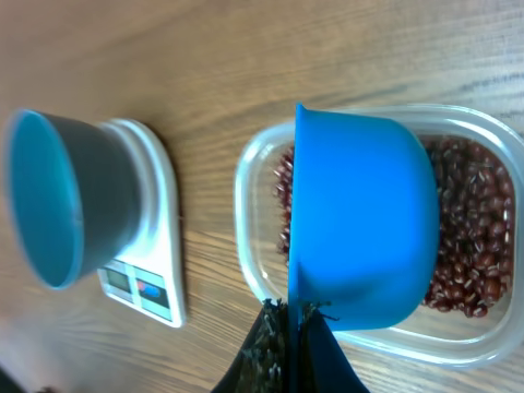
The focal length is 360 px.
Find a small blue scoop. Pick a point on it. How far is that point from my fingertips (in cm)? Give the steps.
Where the fingertips would meet: pixel (298, 324), depth ≈ 9.5 cm
Small blue scoop: pixel (364, 227), depth ≈ 11.0 cm
Forward = object depth - fingertip depth = 11.0 - 9.5 = 1.5 cm
Right of the fingertips ≈ 2.0 cm
Down from the fingertips ≈ -2.5 cm
Straight-line distance = √(forward² + right² + down²) = √(1.5² + 2.0² + (-2.5)²) = 3.5 cm
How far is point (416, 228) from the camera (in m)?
0.12
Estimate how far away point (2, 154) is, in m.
0.67
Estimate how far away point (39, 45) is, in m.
0.53
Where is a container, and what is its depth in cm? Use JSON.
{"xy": [447, 340], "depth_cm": 16.8}
